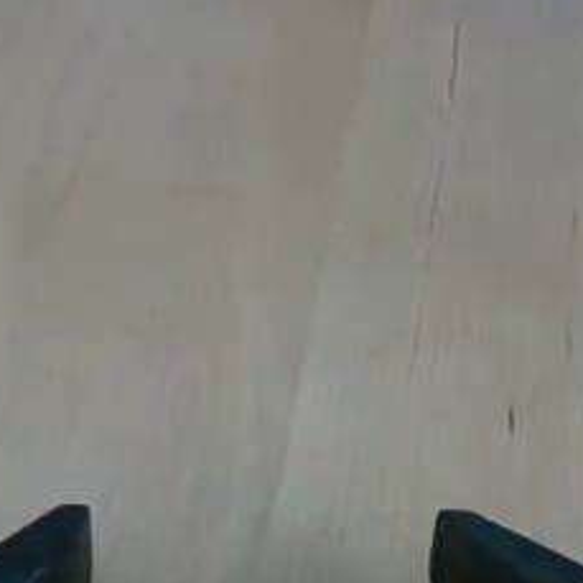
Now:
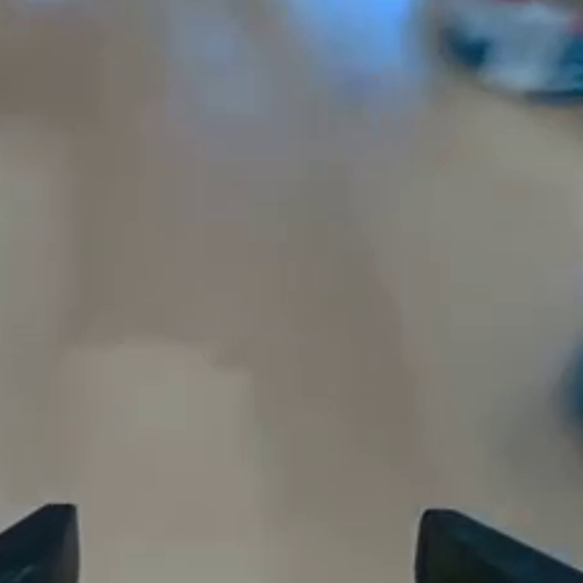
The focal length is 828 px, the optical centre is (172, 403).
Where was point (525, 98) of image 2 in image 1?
out of view
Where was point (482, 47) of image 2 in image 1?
out of view
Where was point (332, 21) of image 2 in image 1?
out of view
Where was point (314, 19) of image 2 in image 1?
out of view
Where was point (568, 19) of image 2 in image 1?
out of view
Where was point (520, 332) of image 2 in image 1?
out of view
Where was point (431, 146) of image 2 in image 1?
out of view
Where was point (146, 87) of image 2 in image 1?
out of view
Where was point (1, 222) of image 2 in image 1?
out of view
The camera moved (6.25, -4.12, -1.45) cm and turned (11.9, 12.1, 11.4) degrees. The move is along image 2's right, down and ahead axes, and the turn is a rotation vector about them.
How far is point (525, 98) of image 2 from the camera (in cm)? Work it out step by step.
In image 1: out of view, so can't triangulate
Estimated depth: about 31.3 cm
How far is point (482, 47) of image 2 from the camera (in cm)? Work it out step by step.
In image 1: out of view, so can't triangulate
Estimated depth: about 31.5 cm
